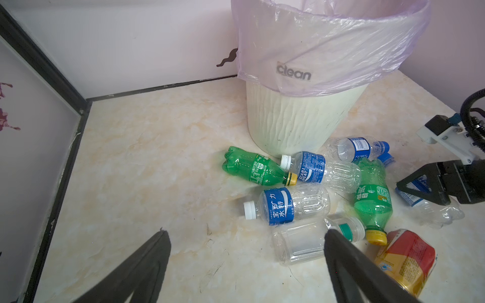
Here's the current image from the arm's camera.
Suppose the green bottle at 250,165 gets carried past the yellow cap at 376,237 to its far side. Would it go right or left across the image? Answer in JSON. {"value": "right"}
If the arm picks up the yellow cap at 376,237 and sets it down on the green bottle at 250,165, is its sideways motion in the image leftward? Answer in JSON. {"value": "yes"}
